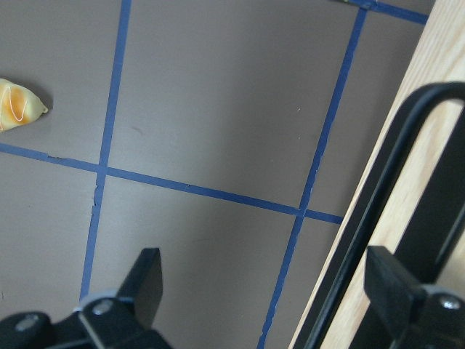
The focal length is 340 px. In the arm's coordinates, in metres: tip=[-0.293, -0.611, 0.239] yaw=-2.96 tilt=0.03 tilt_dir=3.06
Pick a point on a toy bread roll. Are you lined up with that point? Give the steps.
Toy bread roll: at (22, 107)
Going straight down, the gripper lands at: (246, 162)
Offset right in the image ≈ -0.229 m
Offset up in the image ≈ 0.070 m
Image right, in the arm's axes = (cos(yaw), sin(yaw)) = (cos(-2.96), sin(-2.96)) = (-0.984, -0.181)
Image up, in the arm's axes = (-sin(yaw), cos(yaw)) = (0.181, -0.984)
Move = offset right × image right + offset up × image up = -0.229 × (-0.984, -0.181) + 0.070 × (0.181, -0.984) = (0.238, -0.027) m
New position = tip + move = (-0.293, -0.611) + (0.238, -0.027) = (-0.055, -0.638) m
Length of the move = √(0.238² + (-0.027)²) = 0.240 m
Lined up (within 0.02 m)? 0.240 ≥ 0.02, so no
